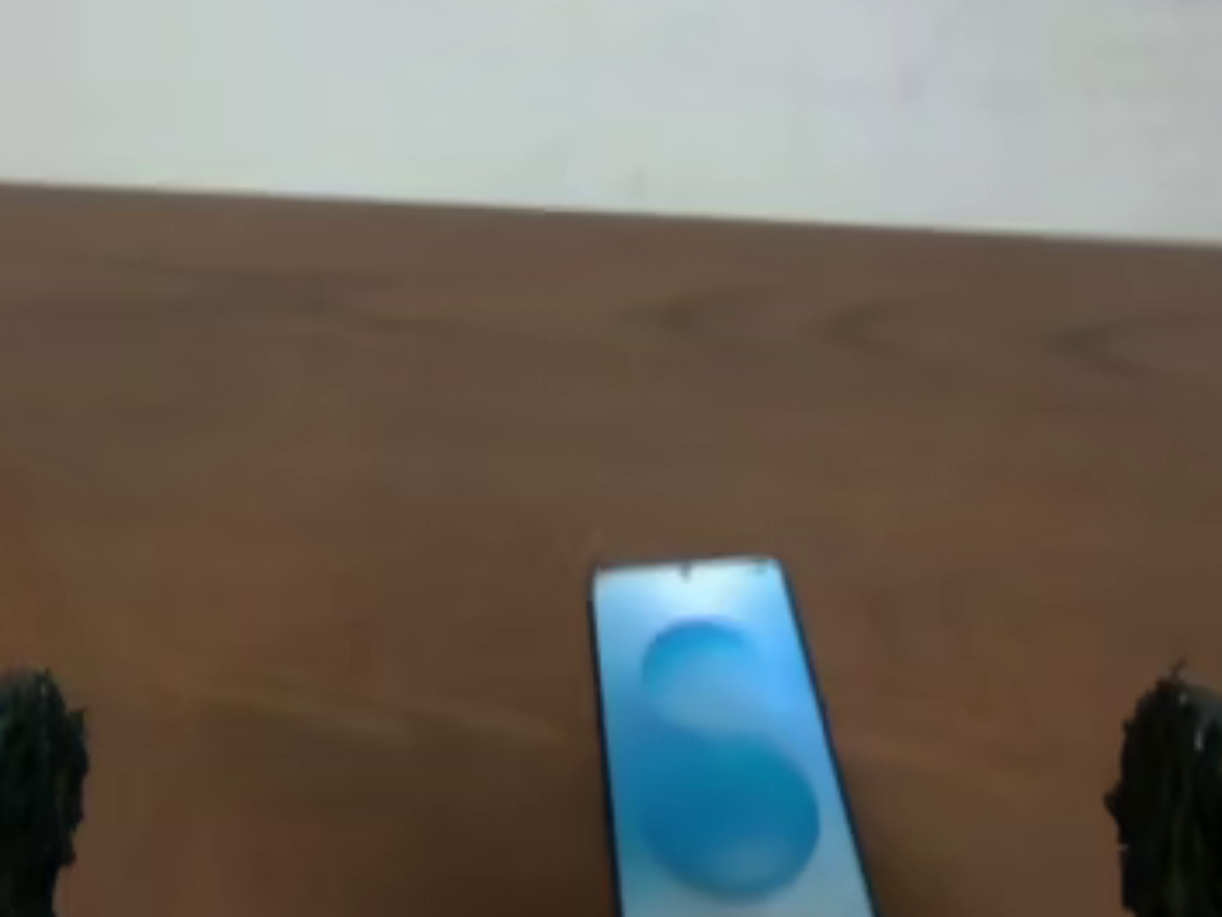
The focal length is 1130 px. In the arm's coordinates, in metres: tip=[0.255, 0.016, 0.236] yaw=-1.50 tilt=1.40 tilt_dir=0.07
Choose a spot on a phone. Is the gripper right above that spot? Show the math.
Phone: at (744, 890)
Spot straight below the gripper: below the picture
Error right in the picture ≈ 0.041 m
Error up in the picture ≈ 0.115 m
Picture right, in the arm's axes = (cos(yaw), sin(yaw)) = (cos(-1.50), sin(-1.50)) = (0.071, -0.997)
Picture up, in the arm's axes = (-sin(yaw), cos(yaw)) = (0.997, 0.071)
Move = error right × picture right + error up × picture up = 0.041 × (0.071, -0.997) + 0.115 × (0.997, 0.071) = (0.118, -0.033) m
New position = tip + move = (0.255, 0.016) + (0.118, -0.033) = (0.373, -0.017) m
Distance to move = √(0.118² + (-0.033)²) = 0.123 m
Lined up (within 0.02 m)? 0.123 ≥ 0.02, so no
